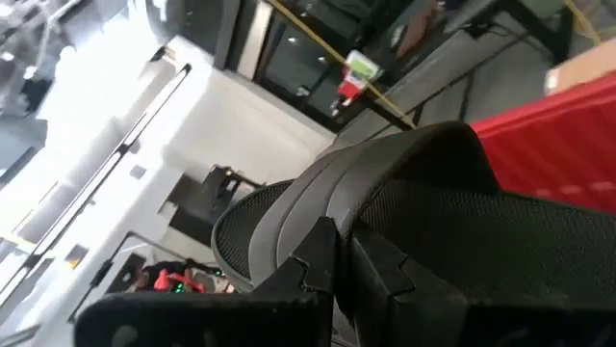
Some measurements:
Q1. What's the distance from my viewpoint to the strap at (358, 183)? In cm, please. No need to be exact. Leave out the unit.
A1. 11

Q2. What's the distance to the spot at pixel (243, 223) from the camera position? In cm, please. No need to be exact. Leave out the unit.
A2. 19

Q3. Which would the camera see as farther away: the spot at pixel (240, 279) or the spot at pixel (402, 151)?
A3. spot at pixel (240, 279)

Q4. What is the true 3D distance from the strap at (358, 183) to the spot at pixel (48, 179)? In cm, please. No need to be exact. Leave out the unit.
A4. 390

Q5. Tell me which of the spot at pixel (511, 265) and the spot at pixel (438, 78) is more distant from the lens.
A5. spot at pixel (438, 78)

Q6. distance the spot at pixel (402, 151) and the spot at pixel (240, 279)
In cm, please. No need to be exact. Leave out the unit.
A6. 10

